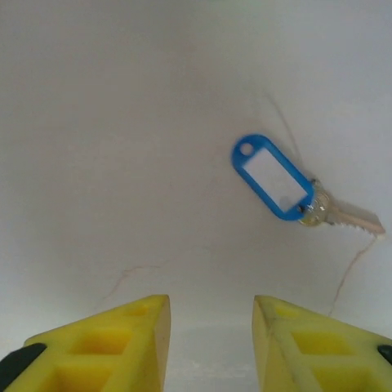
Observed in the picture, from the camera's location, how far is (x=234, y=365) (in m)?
0.162

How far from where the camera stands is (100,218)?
0.182 meters

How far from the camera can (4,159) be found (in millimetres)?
201

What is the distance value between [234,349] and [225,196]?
0.255 feet

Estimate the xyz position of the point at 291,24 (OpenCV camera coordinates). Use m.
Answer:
(0.046, -0.083, 0.152)

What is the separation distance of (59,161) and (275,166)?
4.86 inches

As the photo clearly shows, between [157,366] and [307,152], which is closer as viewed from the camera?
[157,366]

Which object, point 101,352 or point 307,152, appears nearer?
point 101,352

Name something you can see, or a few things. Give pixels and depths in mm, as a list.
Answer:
- flat blue-tagged key [276, 182]: 153 mm

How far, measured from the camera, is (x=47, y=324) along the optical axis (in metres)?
0.193

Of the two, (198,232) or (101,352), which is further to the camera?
(198,232)

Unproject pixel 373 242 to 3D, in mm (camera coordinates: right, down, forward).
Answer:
(81, 21, 143)

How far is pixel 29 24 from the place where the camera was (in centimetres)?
19.5

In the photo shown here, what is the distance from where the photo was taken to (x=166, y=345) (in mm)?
94

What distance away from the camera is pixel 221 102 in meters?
0.162

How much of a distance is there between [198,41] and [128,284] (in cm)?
13.5

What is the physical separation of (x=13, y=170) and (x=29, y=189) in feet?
0.055

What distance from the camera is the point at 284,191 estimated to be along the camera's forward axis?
0.498 ft
